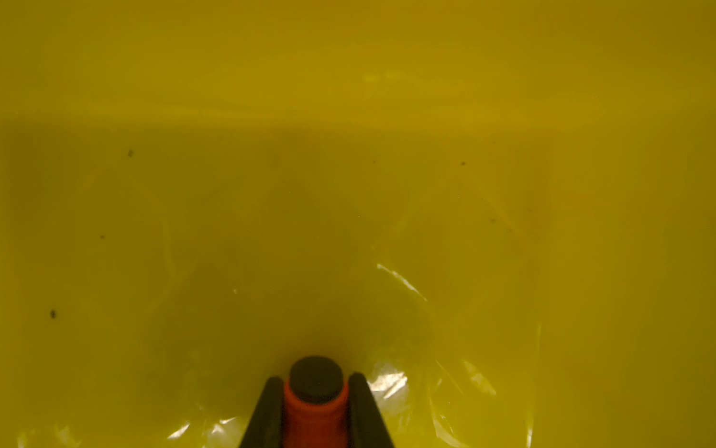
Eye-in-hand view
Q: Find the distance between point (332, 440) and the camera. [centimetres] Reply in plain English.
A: About 8.4 centimetres.
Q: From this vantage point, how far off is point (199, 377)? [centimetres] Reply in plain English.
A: 9.6 centimetres, roughly.
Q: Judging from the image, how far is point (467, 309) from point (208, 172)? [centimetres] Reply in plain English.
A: About 8.8 centimetres.
